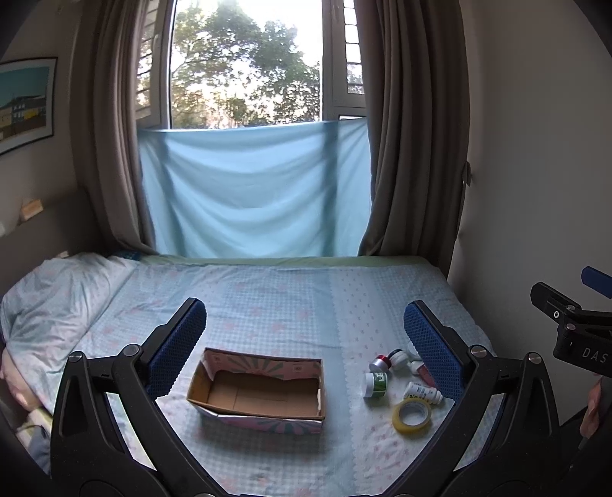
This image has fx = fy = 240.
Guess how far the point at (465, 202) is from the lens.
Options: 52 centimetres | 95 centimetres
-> 95 centimetres
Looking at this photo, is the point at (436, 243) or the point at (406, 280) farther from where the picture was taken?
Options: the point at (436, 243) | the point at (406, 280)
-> the point at (436, 243)
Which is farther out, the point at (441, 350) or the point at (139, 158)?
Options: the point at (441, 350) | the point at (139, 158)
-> the point at (139, 158)
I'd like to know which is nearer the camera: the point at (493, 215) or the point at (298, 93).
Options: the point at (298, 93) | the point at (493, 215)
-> the point at (493, 215)
